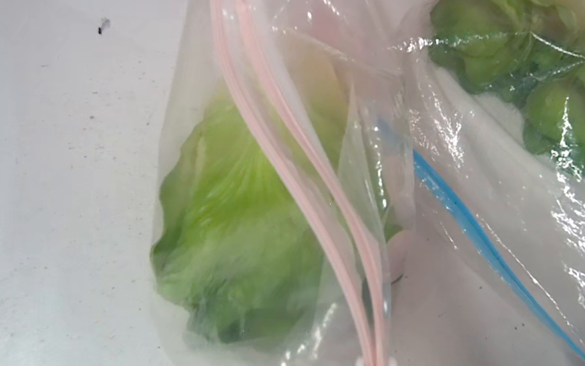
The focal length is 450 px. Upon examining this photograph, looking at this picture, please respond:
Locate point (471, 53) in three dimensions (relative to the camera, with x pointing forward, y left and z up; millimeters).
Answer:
(332, -142, 96)

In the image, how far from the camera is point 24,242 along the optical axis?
0.280 m

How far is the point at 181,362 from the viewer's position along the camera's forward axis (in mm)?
270

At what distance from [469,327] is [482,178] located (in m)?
0.108

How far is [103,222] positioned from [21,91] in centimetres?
9.3

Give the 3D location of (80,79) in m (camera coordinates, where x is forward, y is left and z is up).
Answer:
(0.314, 0.131, 0.063)

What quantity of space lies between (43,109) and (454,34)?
286 millimetres

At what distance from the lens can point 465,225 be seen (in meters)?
0.308

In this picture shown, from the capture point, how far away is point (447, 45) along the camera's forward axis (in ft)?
1.137

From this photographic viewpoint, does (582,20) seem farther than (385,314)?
Yes

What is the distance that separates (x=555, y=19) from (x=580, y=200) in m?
0.149

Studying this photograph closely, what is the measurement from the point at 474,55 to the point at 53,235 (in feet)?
0.999

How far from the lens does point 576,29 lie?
276mm

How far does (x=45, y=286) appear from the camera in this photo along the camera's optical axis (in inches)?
10.82

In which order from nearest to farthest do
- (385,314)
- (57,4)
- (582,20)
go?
(385,314)
(582,20)
(57,4)

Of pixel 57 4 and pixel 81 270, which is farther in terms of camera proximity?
pixel 57 4

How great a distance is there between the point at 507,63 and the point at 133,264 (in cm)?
28.8

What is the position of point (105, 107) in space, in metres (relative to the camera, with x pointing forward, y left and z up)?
(0.311, 0.115, 0.046)

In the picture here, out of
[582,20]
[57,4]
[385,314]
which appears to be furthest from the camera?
[57,4]

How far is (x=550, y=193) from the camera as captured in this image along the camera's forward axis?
0.341 metres

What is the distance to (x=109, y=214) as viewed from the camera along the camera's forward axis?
0.954 ft

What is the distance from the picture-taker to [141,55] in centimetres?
32.6
